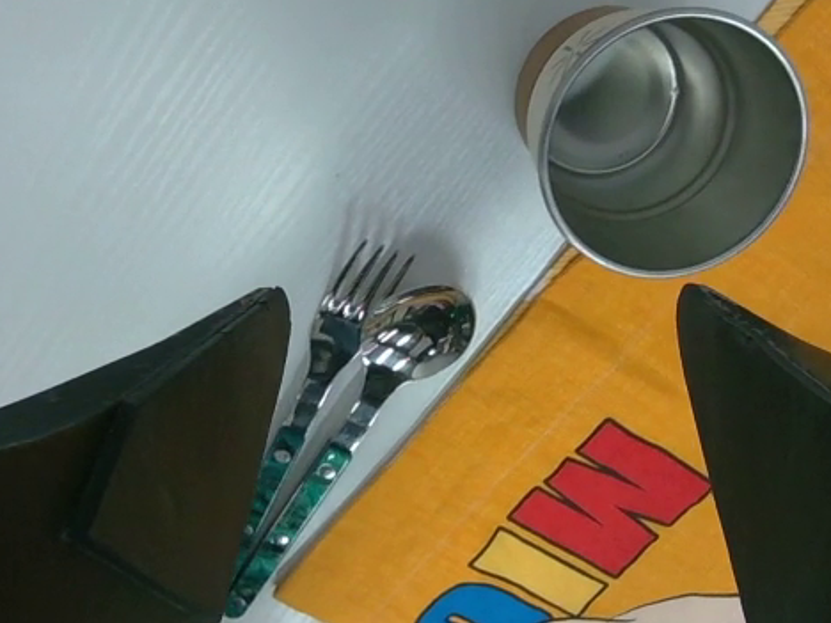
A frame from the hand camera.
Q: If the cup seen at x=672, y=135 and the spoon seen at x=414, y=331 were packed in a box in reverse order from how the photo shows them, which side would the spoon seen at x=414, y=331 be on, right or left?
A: right
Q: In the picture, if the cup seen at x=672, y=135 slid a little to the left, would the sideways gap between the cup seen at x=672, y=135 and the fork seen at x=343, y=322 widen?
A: no
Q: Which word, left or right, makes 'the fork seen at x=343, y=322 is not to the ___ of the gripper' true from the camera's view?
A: right
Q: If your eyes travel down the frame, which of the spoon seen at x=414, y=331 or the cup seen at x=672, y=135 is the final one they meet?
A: the spoon
